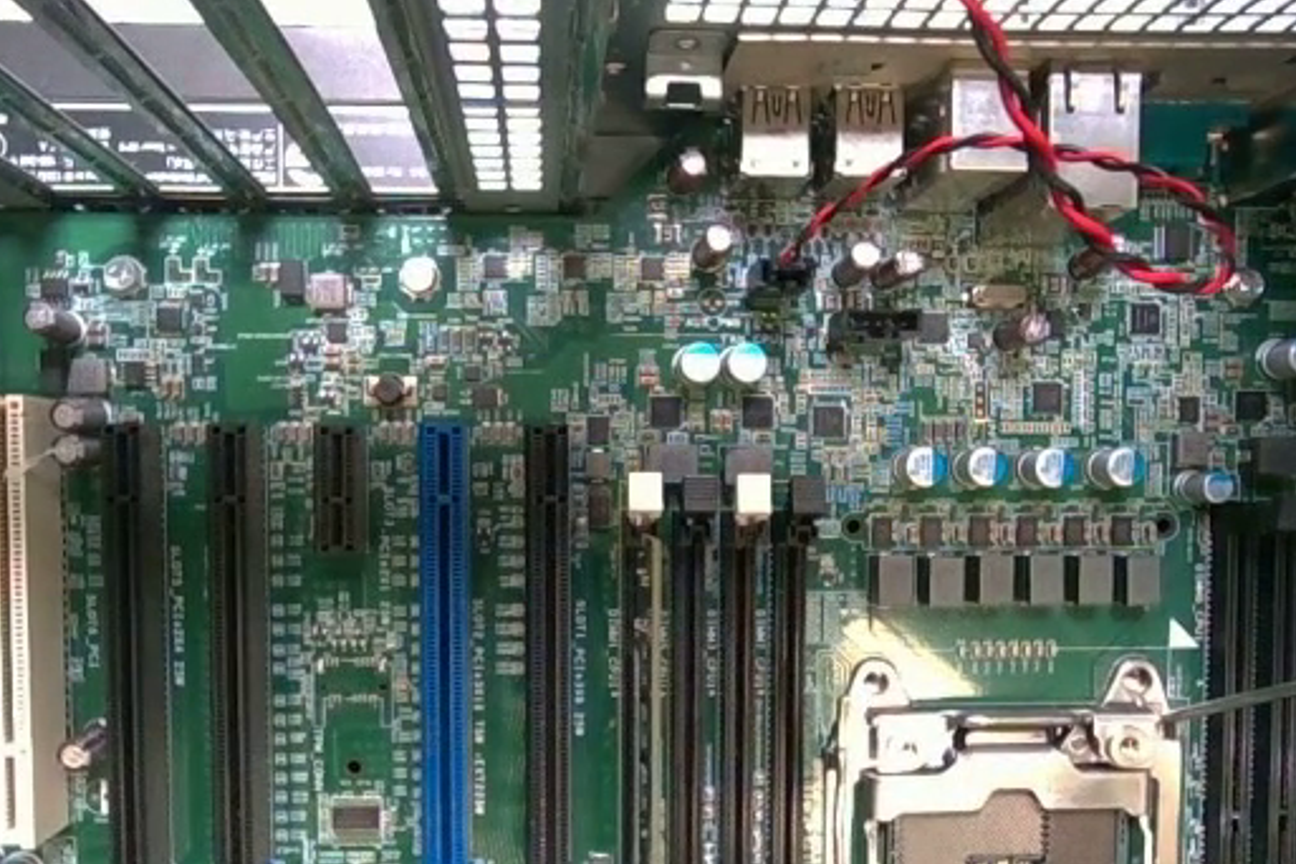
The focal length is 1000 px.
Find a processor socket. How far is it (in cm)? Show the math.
Location: (1019, 855)
Endpoints: (853, 835), (1181, 849)
Span in the image = sqrt((1181 - 853)^2 + (849 - 835)^2) = 328 px
True span: about 7.1 cm
Distance = focal length * true span / span in the image = 1000 * 7.1 / 328 = 21.6 cm
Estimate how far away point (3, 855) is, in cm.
19.9
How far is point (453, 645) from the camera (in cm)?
19.5
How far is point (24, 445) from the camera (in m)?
0.183
